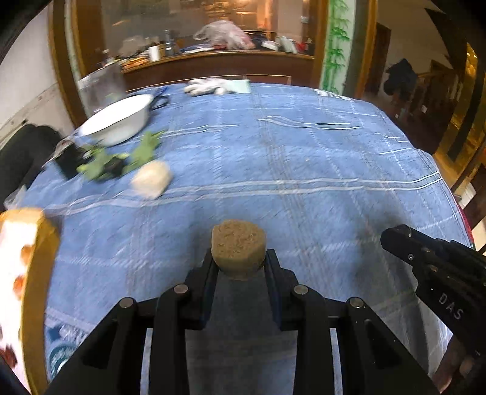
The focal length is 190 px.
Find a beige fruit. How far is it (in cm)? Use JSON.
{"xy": [238, 243], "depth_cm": 10.1}
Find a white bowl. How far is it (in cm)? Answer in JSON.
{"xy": [124, 118], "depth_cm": 21.3}
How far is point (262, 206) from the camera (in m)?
0.172
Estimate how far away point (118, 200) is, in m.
0.175
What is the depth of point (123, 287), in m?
0.121
